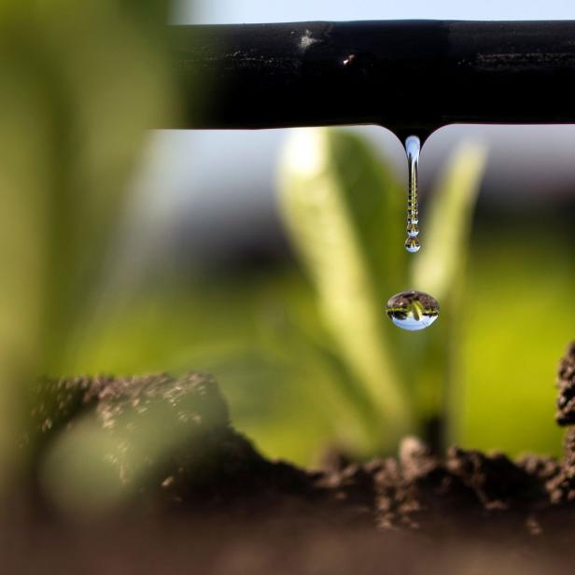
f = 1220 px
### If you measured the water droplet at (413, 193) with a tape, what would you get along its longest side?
Around 16 millimeters, longest side.

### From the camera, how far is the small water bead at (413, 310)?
About 162 millimeters from the camera.

